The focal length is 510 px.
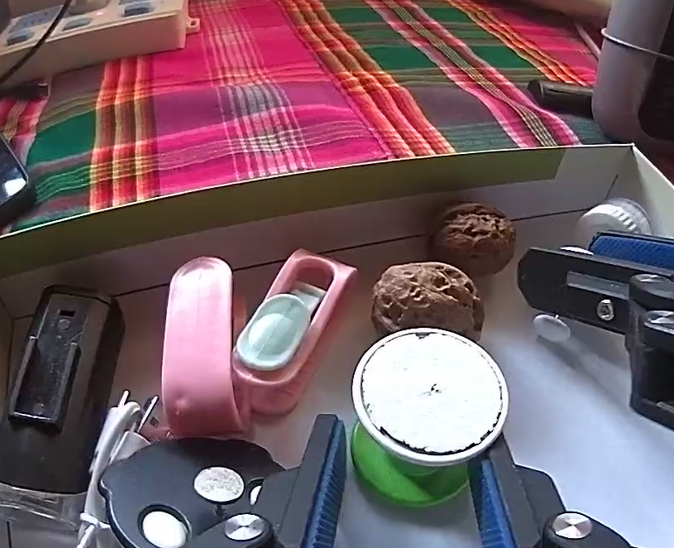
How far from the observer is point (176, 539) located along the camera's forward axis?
87 millimetres

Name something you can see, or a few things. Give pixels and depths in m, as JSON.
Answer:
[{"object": "white box", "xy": [271, 187], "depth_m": 0.146}, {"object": "power strip", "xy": [103, 36], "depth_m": 0.263}, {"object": "pink case", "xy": [255, 332], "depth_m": 0.123}]

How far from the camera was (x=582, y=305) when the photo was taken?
0.402ft

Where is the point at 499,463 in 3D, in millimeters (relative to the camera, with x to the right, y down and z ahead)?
(31, 37, 91)

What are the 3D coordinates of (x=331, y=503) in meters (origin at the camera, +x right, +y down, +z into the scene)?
(-0.002, 0.044, 0.092)

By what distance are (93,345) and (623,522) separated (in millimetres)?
151

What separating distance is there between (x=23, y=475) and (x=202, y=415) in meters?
0.047

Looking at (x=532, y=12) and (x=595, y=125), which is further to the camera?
(x=532, y=12)

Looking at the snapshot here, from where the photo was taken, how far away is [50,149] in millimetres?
211

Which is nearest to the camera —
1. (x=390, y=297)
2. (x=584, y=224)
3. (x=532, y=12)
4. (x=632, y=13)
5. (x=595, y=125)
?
(x=390, y=297)

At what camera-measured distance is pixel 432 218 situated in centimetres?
17.2

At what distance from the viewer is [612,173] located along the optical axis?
182 mm

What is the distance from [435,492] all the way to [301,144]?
0.514 ft

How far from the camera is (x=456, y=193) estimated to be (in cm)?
16.8

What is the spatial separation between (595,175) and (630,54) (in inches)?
3.16

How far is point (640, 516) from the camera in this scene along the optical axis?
11.2cm

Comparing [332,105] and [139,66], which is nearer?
[332,105]

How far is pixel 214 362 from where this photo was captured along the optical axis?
4.58 inches
